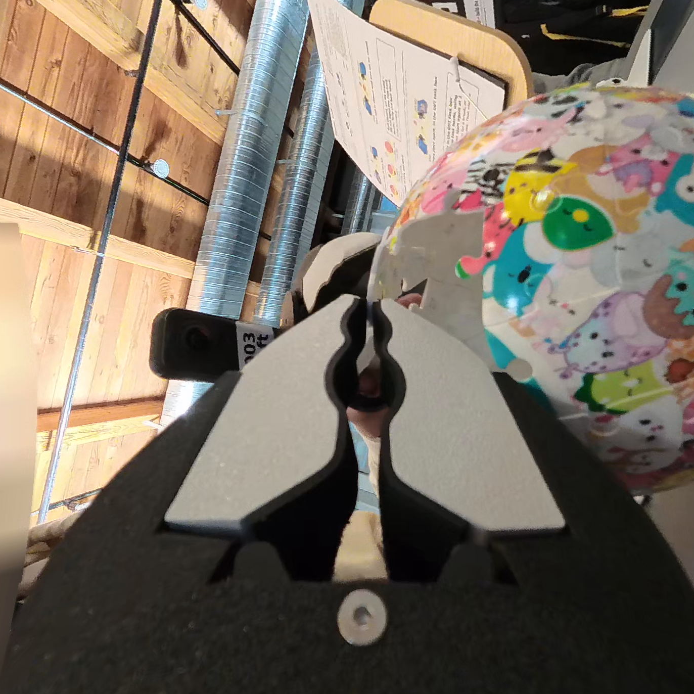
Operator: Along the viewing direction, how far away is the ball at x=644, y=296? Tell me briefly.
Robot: Around 3.2 in.
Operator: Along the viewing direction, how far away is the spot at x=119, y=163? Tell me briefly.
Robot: Around 94.6 in.
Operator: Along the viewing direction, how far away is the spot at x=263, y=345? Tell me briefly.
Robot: Around 11.7 in.
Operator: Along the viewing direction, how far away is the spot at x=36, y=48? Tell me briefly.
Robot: Around 90.2 in.
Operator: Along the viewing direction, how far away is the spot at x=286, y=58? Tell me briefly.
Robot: Around 126.0 in.
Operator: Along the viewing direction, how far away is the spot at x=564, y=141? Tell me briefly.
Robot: Around 3.6 in.
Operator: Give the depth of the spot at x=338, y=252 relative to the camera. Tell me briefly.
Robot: 7.8 in.
